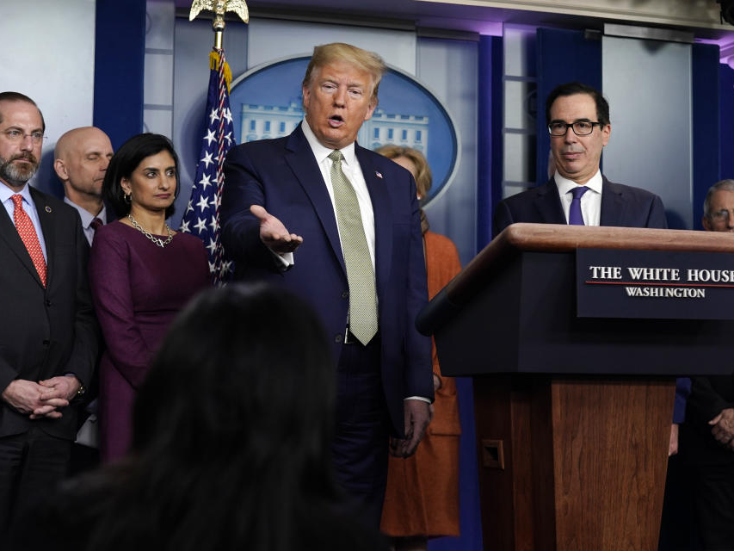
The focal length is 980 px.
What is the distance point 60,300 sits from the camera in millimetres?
3208

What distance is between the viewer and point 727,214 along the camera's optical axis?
14.5 ft

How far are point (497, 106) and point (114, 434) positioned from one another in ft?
9.83

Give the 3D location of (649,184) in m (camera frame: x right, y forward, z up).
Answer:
(1.50, 5.26, 0.48)

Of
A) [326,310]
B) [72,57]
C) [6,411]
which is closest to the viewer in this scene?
[326,310]

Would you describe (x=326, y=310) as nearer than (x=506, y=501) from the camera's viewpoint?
No

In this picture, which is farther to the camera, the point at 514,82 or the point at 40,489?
the point at 514,82

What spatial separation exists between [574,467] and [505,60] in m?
3.85

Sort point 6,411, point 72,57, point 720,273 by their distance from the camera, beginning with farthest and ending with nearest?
point 72,57, point 6,411, point 720,273

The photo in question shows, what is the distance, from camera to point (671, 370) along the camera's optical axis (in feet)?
5.71

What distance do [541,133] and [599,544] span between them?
3.66m

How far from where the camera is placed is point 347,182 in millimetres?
2675

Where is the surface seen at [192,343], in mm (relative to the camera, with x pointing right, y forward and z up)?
(-164, 923, -64)

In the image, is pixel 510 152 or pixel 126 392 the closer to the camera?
pixel 126 392

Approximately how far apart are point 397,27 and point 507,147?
0.86 meters

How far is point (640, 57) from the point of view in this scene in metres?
5.33

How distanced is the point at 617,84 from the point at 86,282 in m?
3.19

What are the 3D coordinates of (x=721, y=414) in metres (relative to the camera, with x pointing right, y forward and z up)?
(1.44, 4.03, -0.57)

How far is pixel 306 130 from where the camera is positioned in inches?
108

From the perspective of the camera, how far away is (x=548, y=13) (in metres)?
5.16

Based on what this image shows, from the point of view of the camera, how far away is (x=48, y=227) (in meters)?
3.30

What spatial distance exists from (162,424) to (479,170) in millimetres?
4497

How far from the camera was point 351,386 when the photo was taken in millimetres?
2521
